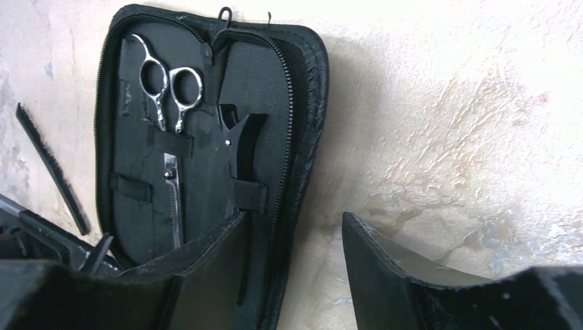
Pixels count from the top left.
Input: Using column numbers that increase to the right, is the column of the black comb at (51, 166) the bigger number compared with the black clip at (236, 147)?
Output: no
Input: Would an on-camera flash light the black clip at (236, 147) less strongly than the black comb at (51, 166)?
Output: no
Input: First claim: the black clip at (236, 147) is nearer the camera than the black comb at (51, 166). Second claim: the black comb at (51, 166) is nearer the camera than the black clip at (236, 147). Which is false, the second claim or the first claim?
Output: the second claim
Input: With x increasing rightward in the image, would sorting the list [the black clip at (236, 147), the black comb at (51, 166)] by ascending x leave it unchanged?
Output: no
